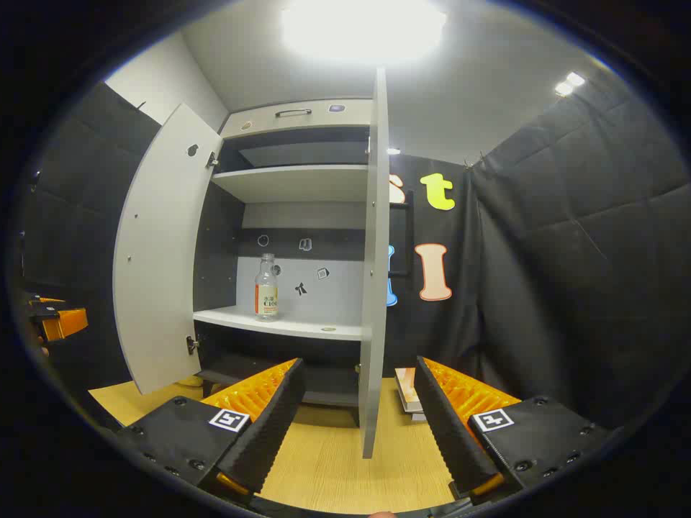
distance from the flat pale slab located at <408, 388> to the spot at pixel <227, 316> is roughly 22.5 in
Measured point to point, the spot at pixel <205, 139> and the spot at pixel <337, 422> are 40.0 in apart.
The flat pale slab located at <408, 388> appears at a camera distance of 21.8 in.
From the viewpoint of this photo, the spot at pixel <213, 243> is 25.4 in away.
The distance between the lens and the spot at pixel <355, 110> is 22.6 in.
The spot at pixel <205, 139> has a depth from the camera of 19.3 in.
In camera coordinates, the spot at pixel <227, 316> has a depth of 22.0 in.
